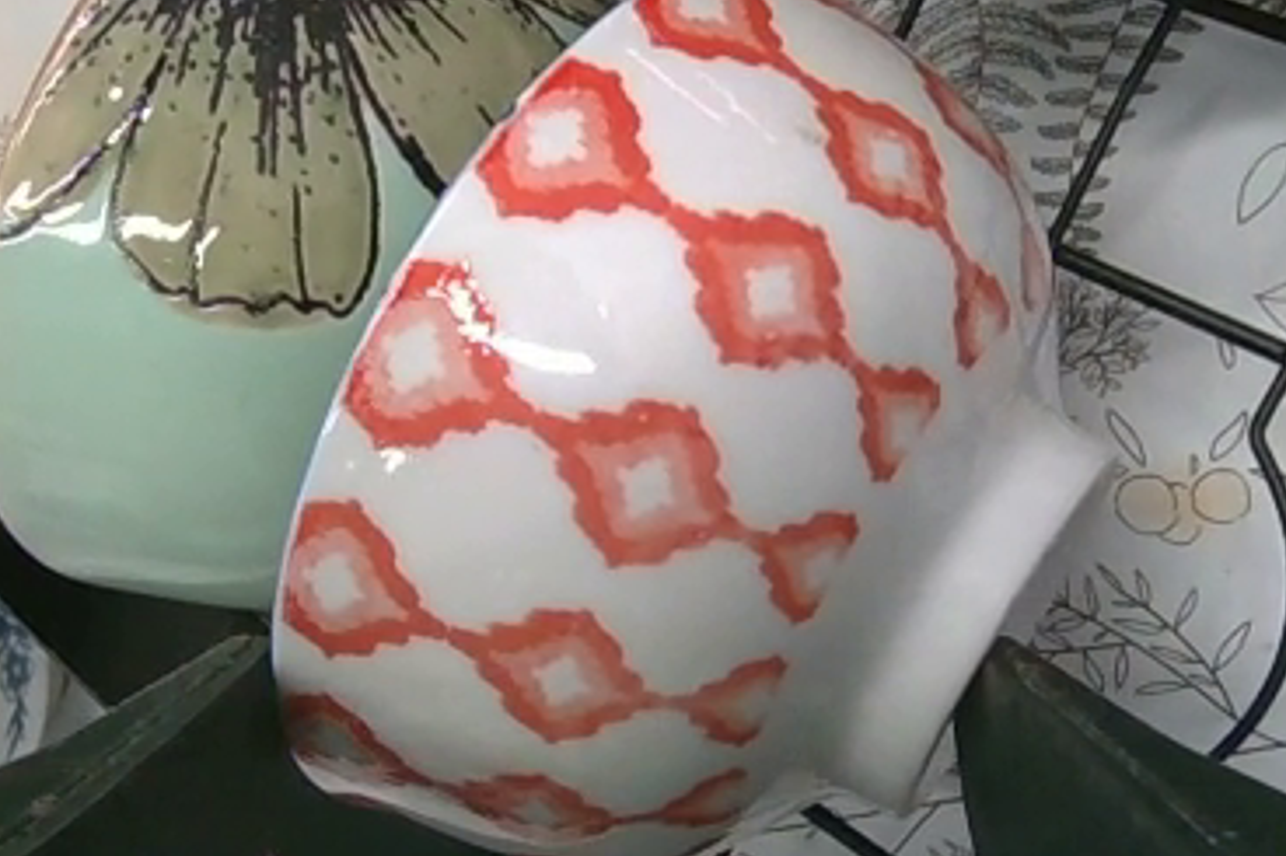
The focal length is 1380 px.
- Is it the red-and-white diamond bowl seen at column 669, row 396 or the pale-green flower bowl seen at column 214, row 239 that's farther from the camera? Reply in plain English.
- Probably the pale-green flower bowl.
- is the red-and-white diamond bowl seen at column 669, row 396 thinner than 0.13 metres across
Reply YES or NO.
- YES
